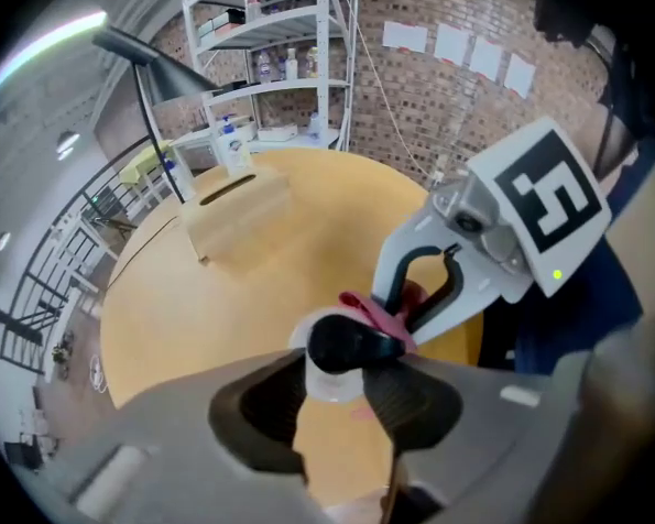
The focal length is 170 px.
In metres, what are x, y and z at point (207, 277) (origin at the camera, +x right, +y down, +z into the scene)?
(-0.226, 0.029, 0.271)

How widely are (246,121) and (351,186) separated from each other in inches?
68.66

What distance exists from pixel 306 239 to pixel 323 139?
91.9cm

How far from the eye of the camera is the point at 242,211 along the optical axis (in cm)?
30.1

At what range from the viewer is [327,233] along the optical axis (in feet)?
1.081

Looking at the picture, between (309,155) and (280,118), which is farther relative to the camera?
(280,118)

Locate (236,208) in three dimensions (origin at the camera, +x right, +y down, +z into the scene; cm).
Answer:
(-17.5, -10.4, 28.8)

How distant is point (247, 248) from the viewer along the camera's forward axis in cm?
31.0

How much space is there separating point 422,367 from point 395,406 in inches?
1.15

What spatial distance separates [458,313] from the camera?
0.104 meters

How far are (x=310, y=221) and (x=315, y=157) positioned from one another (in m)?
0.358

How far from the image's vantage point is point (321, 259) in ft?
0.966

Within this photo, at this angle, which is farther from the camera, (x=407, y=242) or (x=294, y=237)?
(x=294, y=237)

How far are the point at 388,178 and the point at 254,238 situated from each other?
0.422 meters

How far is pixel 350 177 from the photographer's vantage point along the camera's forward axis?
0.464m

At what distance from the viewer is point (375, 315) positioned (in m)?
0.116

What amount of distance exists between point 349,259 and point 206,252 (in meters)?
0.277

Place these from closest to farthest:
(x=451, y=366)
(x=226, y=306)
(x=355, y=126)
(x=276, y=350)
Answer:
(x=451, y=366) → (x=276, y=350) → (x=226, y=306) → (x=355, y=126)

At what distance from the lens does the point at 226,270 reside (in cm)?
28.1

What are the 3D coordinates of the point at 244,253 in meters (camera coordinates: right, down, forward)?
(-0.160, -0.017, 0.302)

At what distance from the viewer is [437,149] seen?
1089 mm

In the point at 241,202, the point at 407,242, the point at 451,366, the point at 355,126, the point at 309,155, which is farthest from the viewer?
the point at 355,126

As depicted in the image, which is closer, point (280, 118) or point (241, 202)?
point (241, 202)
